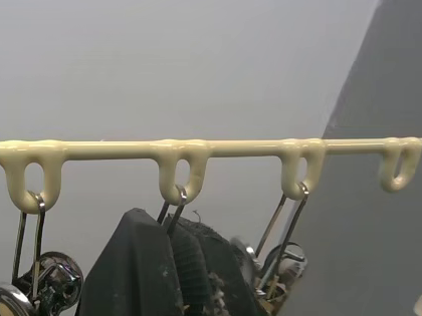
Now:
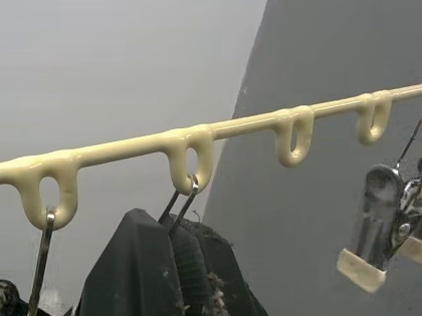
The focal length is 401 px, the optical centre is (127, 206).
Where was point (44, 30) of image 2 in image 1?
[150, 28]
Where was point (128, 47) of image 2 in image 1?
[229, 47]
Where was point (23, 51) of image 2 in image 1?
[128, 48]
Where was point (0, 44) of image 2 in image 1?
[107, 41]
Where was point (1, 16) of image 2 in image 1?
[111, 14]
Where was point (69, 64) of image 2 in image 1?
[170, 62]
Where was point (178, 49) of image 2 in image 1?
[280, 51]
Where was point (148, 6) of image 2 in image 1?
[254, 6]
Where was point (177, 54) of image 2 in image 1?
[278, 56]
